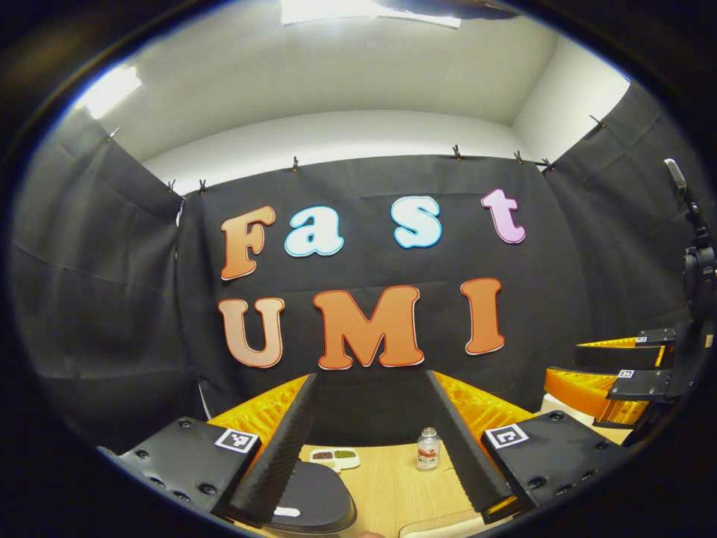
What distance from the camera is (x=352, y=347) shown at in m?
0.753

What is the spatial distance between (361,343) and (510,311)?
523 millimetres

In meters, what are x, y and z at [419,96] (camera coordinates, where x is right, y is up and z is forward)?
(0.470, 1.561, 1.367)

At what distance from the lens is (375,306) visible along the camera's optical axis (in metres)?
0.776

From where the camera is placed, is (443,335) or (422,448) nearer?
(422,448)

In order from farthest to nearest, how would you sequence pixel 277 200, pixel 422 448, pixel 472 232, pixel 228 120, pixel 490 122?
1. pixel 490 122
2. pixel 228 120
3. pixel 277 200
4. pixel 472 232
5. pixel 422 448

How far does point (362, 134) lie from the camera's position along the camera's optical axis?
1.284 meters

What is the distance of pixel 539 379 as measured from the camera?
55.6 centimetres

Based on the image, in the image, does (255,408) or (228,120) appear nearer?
(255,408)

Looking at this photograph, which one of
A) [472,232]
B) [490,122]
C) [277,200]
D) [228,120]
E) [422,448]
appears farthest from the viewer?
[490,122]

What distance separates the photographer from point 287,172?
108.0 centimetres

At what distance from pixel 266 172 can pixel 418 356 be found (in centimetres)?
119.5

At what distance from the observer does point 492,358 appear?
64.8 cm

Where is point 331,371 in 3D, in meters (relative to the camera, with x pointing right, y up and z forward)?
(-0.093, -0.402, 0.751)

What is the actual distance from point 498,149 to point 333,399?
1969 millimetres

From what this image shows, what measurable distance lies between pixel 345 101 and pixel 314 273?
1.509 metres

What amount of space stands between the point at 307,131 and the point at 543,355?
1803 millimetres

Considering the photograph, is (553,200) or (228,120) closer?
(553,200)

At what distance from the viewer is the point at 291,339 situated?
79.8cm

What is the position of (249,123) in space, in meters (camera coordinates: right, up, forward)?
(-0.841, 1.265, 1.366)

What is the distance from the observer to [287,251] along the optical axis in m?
0.903

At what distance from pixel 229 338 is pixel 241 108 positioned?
1745 millimetres

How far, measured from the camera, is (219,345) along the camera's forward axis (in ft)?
2.942
